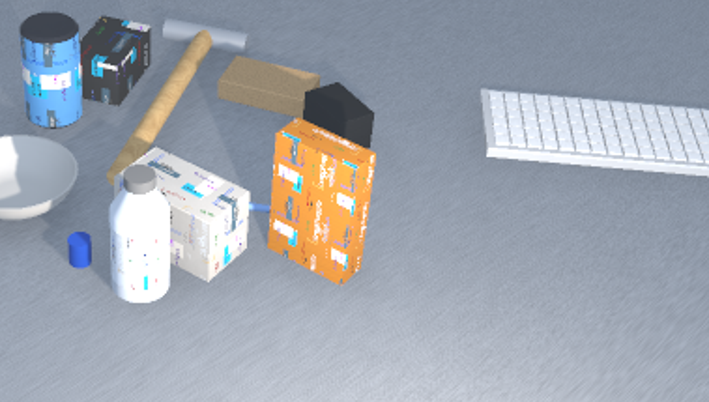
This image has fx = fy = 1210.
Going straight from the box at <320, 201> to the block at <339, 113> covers 0.22 m.
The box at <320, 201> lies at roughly 1.19 m from the camera.
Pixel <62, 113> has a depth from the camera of 1.38 m.
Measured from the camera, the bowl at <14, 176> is 1.31 m away.
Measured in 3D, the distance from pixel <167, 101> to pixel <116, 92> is 0.06 m.
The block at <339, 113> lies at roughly 1.39 m from the camera.
